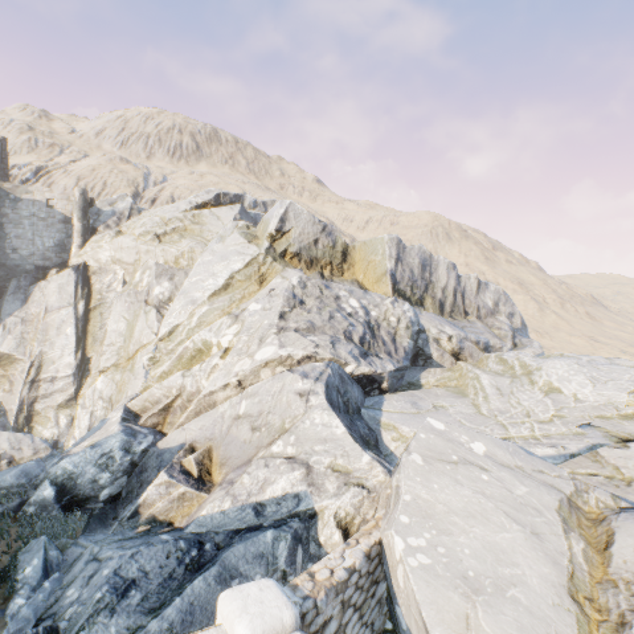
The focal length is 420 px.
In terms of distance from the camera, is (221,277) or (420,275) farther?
(420,275)

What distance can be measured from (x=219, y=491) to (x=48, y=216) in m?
32.9

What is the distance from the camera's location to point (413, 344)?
20083 mm

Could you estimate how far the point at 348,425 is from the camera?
10.7 meters

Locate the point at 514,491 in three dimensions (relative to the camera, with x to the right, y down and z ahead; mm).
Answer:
(3055, 2734, 6491)

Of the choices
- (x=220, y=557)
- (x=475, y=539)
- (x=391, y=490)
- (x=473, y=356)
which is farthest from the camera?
(x=473, y=356)

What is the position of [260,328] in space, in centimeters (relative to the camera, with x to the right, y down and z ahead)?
(-199, 46, 1454)

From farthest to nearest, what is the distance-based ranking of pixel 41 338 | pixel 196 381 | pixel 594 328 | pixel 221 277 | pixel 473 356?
1. pixel 594 328
2. pixel 41 338
3. pixel 221 277
4. pixel 473 356
5. pixel 196 381

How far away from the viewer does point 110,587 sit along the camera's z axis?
6.18 meters

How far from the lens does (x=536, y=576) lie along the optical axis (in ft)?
17.0

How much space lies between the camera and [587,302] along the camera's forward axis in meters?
67.4

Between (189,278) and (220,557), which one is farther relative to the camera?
(189,278)

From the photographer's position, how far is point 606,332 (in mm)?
54803

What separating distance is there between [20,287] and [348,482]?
34.2 m

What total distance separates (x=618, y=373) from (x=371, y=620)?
12.0 meters

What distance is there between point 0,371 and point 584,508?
118 ft

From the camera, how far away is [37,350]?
96.7 feet

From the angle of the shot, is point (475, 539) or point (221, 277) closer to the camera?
point (475, 539)

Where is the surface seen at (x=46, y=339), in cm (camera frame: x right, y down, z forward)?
(-1953, 169, 2972)

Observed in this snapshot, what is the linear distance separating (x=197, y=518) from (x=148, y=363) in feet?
50.5

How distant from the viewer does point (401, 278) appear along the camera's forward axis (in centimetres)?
2414

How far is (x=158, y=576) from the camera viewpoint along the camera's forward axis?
255 inches

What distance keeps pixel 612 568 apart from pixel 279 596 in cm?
431
